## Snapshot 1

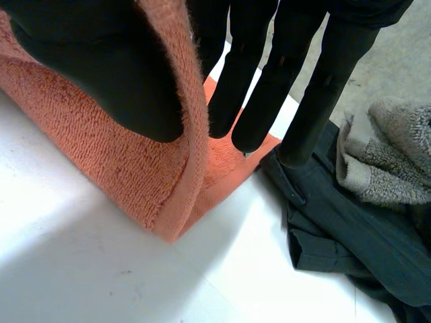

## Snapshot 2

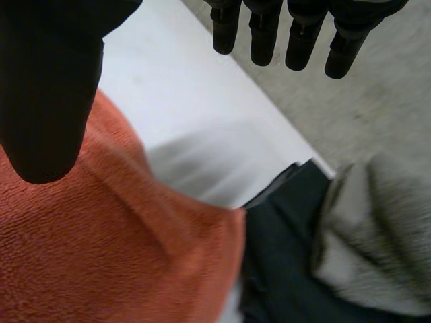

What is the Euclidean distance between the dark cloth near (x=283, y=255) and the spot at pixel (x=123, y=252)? ~10.8 cm
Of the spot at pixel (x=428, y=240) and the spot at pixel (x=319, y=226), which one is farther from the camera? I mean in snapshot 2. The farther one is the spot at pixel (x=319, y=226).
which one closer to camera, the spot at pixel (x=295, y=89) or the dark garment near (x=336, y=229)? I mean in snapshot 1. The dark garment near (x=336, y=229) is nearer the lens.
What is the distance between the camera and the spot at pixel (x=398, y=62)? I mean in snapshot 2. About 46.1 cm.
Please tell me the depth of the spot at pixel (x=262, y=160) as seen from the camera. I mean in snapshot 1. 26.1 cm from the camera.
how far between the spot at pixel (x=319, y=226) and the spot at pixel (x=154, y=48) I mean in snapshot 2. approx 31.5 cm
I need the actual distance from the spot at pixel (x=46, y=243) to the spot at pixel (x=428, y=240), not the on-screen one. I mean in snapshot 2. My estimate is 21.7 cm.
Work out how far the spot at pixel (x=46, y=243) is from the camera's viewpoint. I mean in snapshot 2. About 14.9 cm from the camera.
